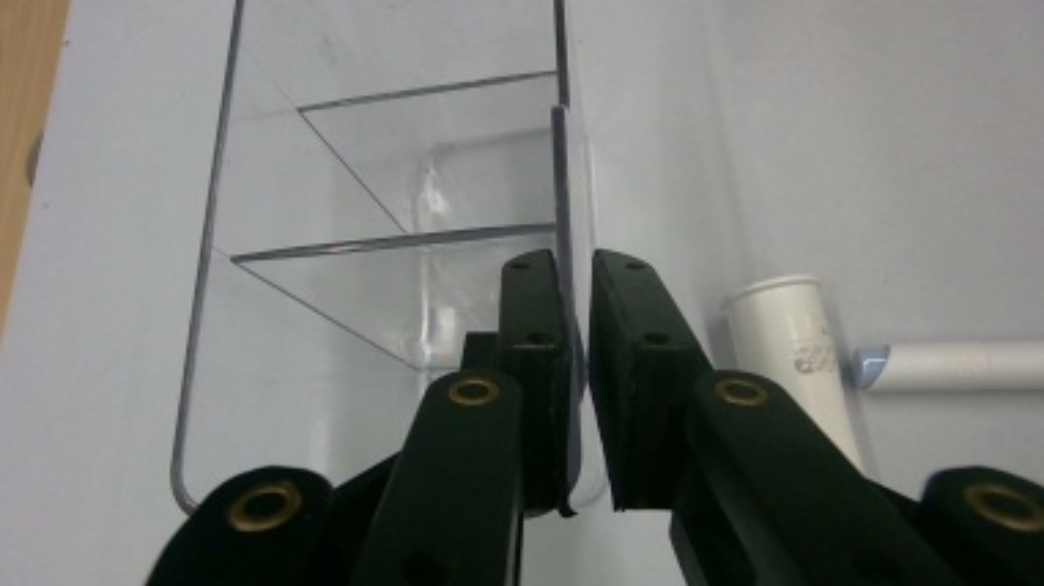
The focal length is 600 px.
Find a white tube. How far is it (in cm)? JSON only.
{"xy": [1026, 362], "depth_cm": 14.5}
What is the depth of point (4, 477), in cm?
23.5
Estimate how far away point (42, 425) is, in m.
0.24
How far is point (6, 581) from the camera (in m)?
0.22
